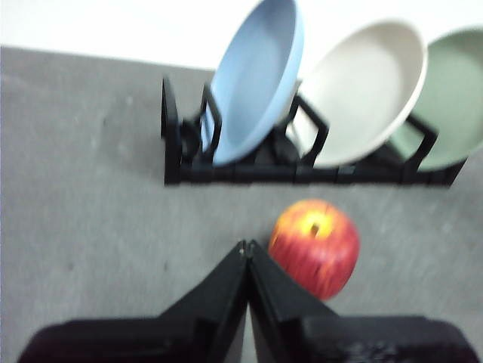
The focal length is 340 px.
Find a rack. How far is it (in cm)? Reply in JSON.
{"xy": [275, 162], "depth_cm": 45.5}
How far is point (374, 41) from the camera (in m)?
0.454
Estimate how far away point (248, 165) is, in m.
0.406
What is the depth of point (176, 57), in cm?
71.5
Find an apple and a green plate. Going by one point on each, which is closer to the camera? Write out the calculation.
Apple: pixel (314, 241), depth ~ 25.9 cm
Green plate: pixel (450, 102), depth ~ 48.7 cm
Depths: 25.9 < 48.7
Answer: apple
